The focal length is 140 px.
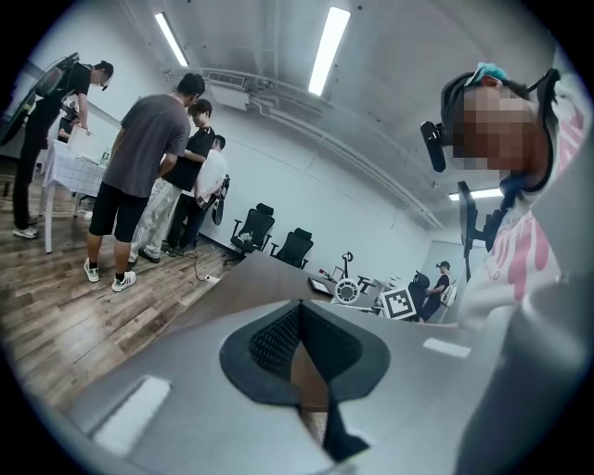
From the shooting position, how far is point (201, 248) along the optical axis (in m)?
2.175

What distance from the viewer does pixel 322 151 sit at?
281.7 cm

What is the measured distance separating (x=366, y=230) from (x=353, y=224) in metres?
0.369

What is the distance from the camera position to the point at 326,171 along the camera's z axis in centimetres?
284.6

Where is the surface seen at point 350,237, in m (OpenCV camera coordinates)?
(1.114, 0.082, 2.964)

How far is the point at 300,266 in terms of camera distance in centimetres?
253.8

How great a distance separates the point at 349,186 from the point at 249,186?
2.142 metres

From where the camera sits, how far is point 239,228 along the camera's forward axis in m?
2.670

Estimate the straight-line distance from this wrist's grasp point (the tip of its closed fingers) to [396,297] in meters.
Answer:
0.269

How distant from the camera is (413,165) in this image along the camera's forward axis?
2.664 m

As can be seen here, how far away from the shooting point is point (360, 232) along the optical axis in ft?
9.822

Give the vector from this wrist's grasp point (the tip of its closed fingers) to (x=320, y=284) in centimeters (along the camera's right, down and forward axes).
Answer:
(11.4, 24.2, 66.4)

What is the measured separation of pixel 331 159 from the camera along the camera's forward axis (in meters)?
2.852

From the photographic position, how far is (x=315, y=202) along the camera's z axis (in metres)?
2.835

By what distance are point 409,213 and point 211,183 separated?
4420mm

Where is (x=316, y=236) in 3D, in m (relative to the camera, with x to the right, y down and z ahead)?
(0.360, 0.057, 2.867)

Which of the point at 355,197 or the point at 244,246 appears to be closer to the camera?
the point at 244,246

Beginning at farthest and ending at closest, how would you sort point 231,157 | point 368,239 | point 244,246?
point 368,239
point 231,157
point 244,246

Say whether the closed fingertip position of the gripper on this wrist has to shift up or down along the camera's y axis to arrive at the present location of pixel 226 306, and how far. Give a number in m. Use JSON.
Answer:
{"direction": "down", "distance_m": 0.121}

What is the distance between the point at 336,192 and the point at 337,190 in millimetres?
49

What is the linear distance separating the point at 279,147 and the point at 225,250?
2458 mm

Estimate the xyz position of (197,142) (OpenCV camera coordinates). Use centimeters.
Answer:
(-105.3, -93.9, 110.1)

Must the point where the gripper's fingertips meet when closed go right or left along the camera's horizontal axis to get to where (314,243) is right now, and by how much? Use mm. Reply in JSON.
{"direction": "right", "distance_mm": 295}

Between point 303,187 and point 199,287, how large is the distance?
244.2cm

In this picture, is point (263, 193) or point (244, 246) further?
point (263, 193)

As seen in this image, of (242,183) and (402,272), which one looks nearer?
(242,183)

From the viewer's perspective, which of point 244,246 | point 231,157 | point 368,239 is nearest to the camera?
point 244,246
